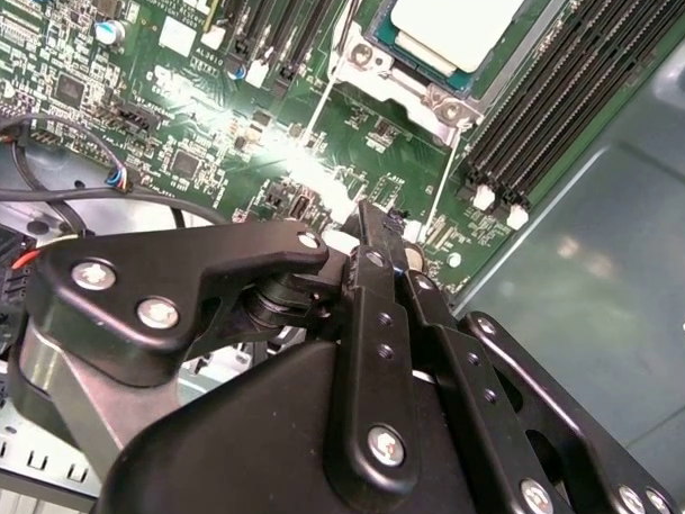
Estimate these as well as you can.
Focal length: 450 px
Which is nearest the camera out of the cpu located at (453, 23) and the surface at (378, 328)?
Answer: The surface at (378, 328).
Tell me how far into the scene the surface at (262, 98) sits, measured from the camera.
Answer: 201 millimetres.
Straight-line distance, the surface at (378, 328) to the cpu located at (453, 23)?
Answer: 143 millimetres.
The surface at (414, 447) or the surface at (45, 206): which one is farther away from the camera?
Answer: The surface at (45, 206).
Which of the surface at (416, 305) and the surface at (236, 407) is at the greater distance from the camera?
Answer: The surface at (416, 305).
